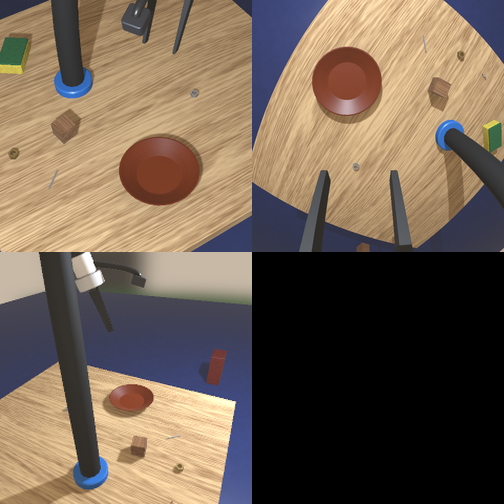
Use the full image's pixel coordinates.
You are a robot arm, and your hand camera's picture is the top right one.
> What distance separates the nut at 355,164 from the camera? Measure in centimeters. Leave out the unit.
45.0
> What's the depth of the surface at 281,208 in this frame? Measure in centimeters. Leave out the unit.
131.2
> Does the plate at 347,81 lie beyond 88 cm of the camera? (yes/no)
No
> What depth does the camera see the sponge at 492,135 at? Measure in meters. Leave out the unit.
0.442
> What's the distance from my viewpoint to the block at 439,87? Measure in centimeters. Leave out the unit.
37.7
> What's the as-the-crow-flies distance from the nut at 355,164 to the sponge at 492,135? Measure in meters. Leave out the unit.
0.432
